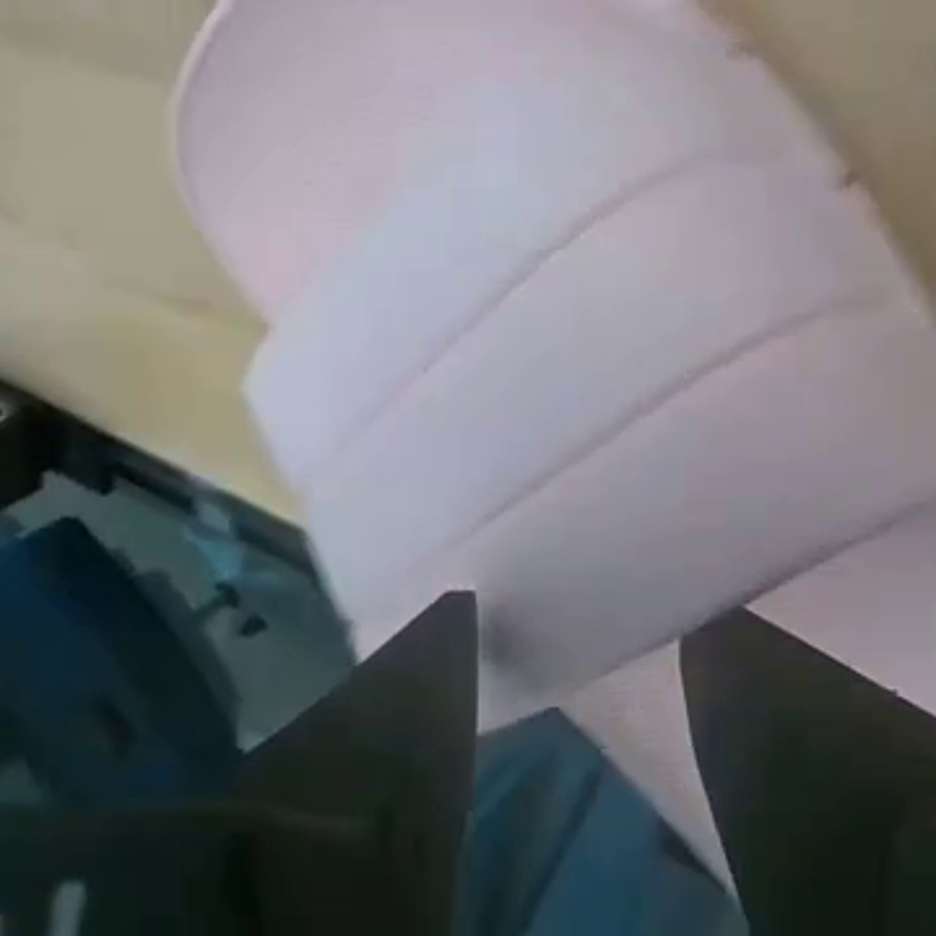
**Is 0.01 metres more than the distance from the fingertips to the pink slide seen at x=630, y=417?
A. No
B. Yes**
A. No

